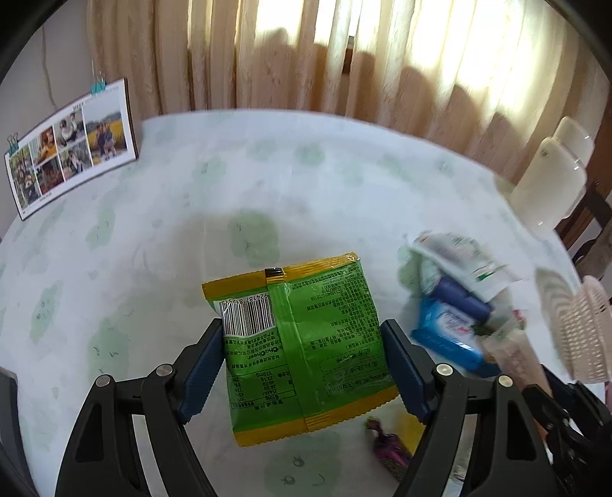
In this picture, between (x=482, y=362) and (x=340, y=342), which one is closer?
(x=340, y=342)

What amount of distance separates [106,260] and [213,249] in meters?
0.118

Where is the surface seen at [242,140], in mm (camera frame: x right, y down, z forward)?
(-95, -179, 314)

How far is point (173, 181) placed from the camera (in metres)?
0.243

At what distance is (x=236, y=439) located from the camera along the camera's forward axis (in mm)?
85

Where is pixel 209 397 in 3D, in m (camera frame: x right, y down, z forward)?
(-0.060, 0.088, 0.121)

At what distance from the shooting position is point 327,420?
90mm

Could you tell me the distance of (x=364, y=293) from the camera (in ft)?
0.382

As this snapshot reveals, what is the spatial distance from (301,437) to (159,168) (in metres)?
0.340

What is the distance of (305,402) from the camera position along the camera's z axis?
0.093 meters

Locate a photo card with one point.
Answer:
[73,145]

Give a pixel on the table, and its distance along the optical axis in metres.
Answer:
(268,184), 0.251 metres

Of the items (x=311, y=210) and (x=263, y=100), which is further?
(x=263, y=100)

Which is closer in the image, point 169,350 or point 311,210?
point 169,350

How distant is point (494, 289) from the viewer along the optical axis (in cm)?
13.8

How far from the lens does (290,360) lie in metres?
0.100

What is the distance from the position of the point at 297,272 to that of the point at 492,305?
16.2 cm

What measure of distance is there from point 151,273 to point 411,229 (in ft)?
0.842

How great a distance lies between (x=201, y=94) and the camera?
0.627 m
